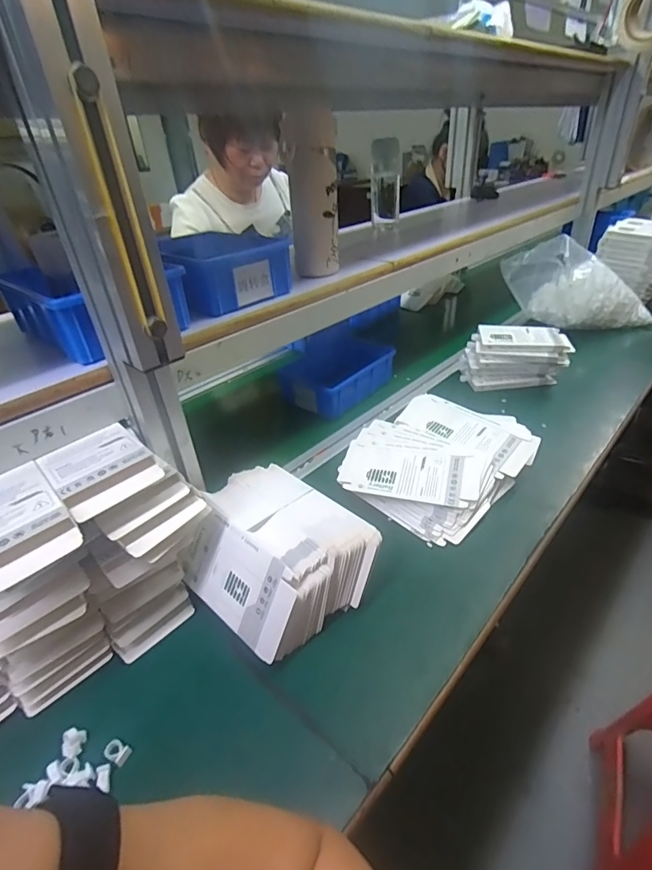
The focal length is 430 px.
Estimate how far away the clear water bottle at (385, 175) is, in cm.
87.7
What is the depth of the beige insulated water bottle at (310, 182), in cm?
58.5
